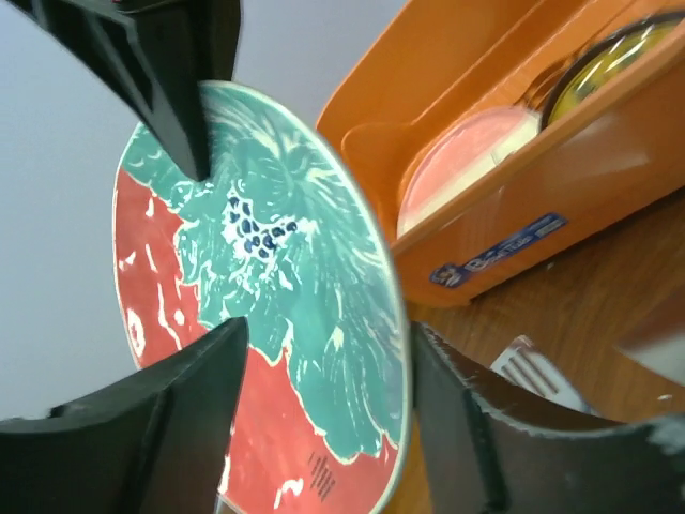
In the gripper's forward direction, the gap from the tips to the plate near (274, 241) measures 4.3 cm.
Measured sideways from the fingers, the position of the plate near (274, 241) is 2.3 cm to the left.
